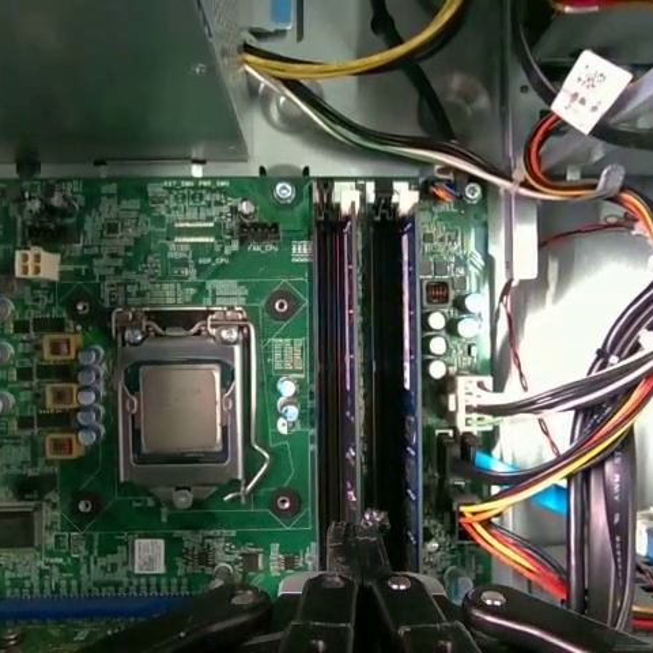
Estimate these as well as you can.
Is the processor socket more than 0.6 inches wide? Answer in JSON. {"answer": true}
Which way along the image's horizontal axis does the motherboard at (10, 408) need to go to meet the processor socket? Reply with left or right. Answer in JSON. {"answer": "right"}
